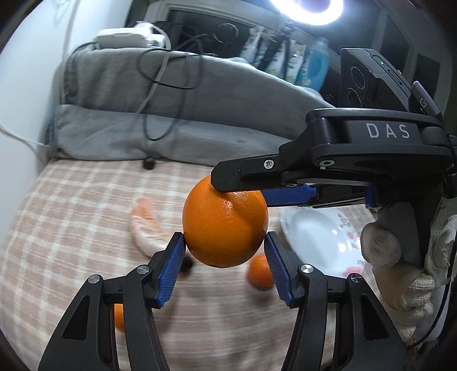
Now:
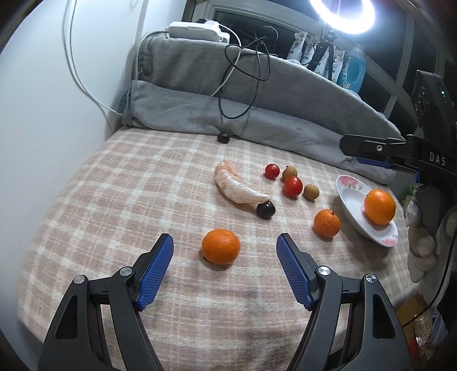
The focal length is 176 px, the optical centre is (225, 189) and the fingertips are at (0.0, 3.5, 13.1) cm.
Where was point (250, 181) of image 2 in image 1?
[171, 221]
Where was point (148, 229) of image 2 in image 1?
[66, 289]
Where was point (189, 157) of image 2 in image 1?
[107, 196]
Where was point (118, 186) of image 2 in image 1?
[41, 239]
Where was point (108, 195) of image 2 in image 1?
[33, 251]
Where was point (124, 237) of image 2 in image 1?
[49, 298]
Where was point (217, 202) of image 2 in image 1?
[130, 254]
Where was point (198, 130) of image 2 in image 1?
[122, 156]
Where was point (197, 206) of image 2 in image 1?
[107, 262]
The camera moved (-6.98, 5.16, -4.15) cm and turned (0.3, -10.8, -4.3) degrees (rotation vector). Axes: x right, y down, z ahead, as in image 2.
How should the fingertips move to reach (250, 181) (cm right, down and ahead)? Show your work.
In image 1: (171, 221)
Lens distortion: small
Without the rotation = (171, 221) rotated by (-0.3, 10.8, 4.3) degrees = (203, 218)
Disparity in x = 203 − 250 = -47 px
Pixels from centre = 203 − 225 = -22 px
Depth = (focal length × move right − pixels from centre × move ahead) / disparity = (176 × (-6.98) − (-22) × (-4.15)) / (-47) = (-1228.48 − 91.3) / (-47) = -1319.78 / (-47) = 28.1 cm
Right of the camera = (x − centre x) × depth / focal length = (250 − 225) × 28.1 / 176 = 4.0 cm
Down from the camera = (y − centre y) × depth / focal length = (181 − 189) × 28.1 / 176 = -1.3 cm
From the fingertips = (right, down, depth) − fingertips = (4.0, -1.3, 28.1) − (0.0, 3.5, 13.1) = (4.0, -4.8, 15.0) cm
Between the fingers? no
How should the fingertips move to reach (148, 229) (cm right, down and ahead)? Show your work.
In image 1: (66, 289)
Lens distortion: too large to triangulate
Depth by eye ≈ 17.3 cm
Right of the camera ≈ -8.2 cm
Down from the camera ≈ 4.3 cm
From the fingertips = (right, down, depth) − fingertips = (-8.2, 4.3, 17.3) − (0.0, 3.5, 13.1) = (-8.2, 0.8, 4.2) cm
Between the fingers? no
